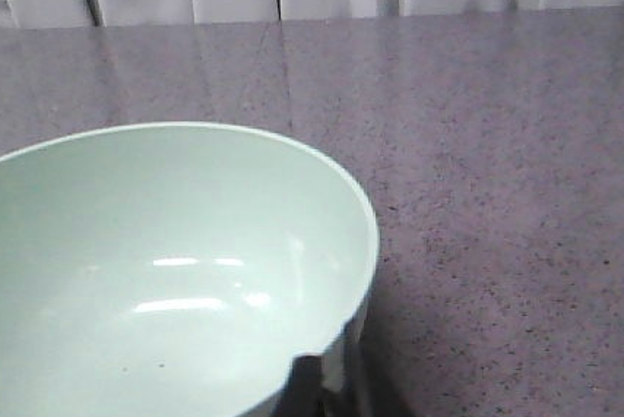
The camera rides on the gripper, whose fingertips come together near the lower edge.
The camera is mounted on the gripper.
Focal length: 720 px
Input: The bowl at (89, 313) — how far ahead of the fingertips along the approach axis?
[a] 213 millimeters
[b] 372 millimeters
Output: [a]
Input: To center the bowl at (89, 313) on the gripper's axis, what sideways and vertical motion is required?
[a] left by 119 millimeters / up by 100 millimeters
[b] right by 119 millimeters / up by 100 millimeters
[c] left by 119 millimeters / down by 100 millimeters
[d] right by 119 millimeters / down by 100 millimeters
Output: [c]
